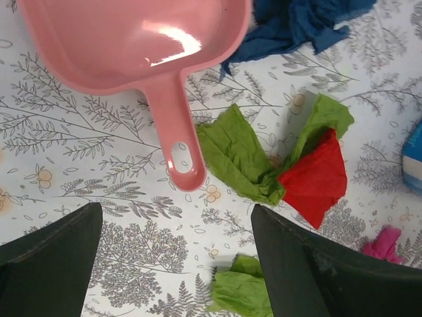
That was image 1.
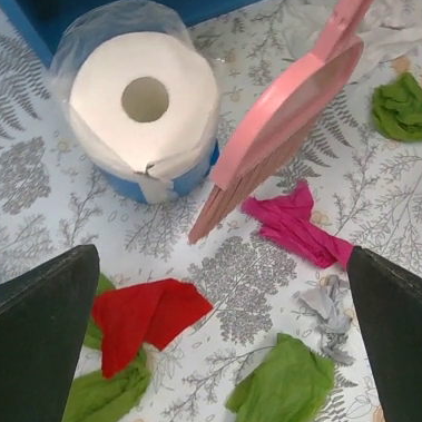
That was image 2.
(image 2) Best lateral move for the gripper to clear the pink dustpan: left.
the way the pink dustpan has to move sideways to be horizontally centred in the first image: right.
